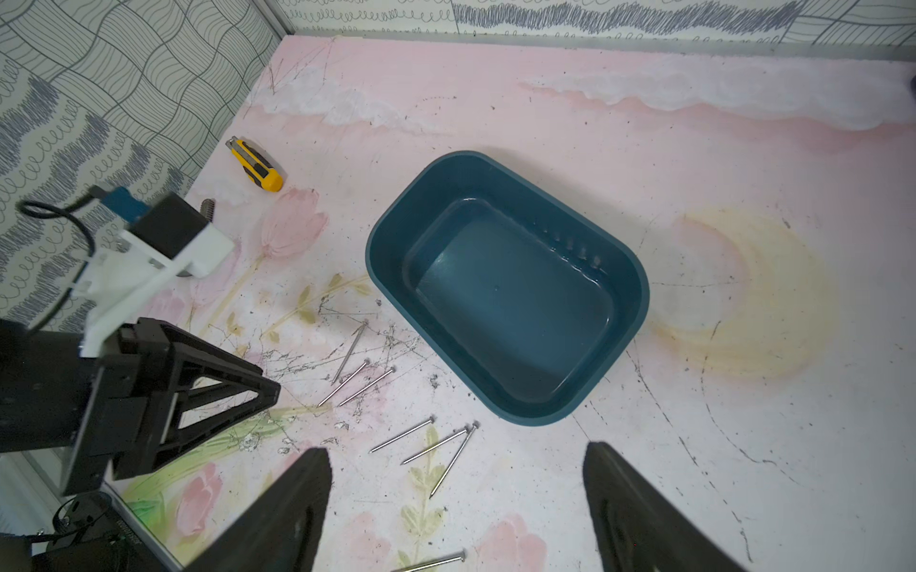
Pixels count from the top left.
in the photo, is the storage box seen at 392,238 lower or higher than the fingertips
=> higher
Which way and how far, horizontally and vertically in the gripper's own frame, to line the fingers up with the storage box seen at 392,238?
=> 7.0 centimeters left / 3.3 centimeters down
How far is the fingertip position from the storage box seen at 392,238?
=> 28.6 centimeters
